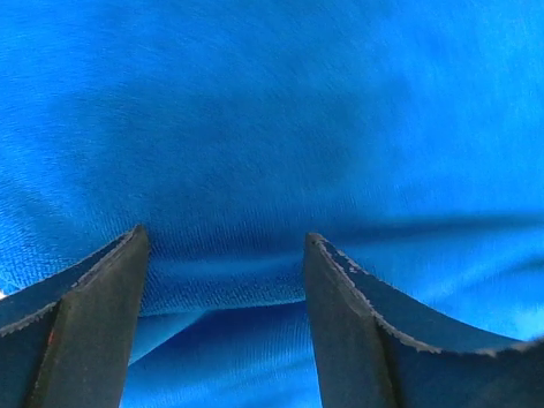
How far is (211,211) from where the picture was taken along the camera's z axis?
0.493 ft

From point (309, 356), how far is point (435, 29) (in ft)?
0.433

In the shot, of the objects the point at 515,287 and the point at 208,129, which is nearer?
the point at 208,129

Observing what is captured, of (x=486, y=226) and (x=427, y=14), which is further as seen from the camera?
(x=486, y=226)

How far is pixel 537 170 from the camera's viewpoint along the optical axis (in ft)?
0.619

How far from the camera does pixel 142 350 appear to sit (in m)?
0.157

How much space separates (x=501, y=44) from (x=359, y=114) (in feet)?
0.185

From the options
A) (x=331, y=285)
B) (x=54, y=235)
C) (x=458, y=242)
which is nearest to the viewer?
(x=331, y=285)

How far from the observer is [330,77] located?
14.8 centimetres

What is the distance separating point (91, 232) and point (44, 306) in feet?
0.195

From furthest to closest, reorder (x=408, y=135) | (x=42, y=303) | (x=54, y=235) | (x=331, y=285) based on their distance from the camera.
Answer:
(x=408, y=135) → (x=54, y=235) → (x=331, y=285) → (x=42, y=303)

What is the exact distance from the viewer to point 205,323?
17.7cm

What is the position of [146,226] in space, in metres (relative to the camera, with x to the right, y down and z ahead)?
(-0.041, 0.007, 0.144)

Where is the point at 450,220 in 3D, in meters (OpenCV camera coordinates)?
(0.071, 0.007, 0.187)

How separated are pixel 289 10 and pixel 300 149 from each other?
0.146ft

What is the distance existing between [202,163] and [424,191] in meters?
0.088

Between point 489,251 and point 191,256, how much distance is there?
0.411 ft

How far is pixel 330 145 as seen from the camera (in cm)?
15.7

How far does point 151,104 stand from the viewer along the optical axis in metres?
0.133

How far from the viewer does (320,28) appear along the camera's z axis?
14.0 cm

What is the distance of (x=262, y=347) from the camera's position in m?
0.180

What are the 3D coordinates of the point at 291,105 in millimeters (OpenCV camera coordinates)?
(6, -32, 147)

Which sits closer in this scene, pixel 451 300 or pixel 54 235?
pixel 54 235
